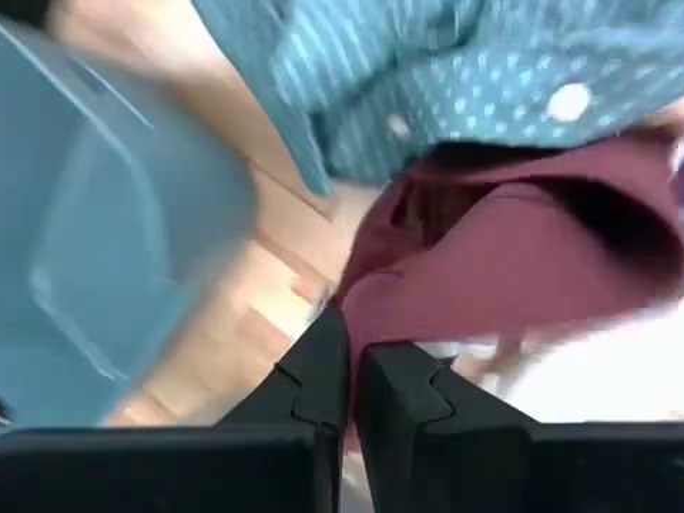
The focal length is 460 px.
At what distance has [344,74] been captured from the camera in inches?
7.85

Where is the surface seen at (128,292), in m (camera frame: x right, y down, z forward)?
(-0.176, 0.030, 0.369)

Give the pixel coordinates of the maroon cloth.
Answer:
(396, 302)

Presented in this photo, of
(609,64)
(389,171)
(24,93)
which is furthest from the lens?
(24,93)

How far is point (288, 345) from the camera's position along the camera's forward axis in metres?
0.331

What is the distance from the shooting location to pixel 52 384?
0.364 meters

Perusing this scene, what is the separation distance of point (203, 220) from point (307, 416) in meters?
0.186

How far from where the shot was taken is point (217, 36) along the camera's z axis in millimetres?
226

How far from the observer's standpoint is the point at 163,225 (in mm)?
194

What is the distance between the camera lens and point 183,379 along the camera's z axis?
0.375 m

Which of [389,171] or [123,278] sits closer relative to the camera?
[389,171]

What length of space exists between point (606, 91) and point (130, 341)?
1.213 ft

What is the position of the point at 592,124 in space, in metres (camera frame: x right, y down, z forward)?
(0.092, -0.049, 0.176)

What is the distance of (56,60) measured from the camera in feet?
0.686

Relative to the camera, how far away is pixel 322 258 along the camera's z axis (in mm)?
305

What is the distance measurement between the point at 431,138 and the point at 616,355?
6.37 inches

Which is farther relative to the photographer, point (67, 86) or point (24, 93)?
point (24, 93)

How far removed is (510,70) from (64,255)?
372 millimetres
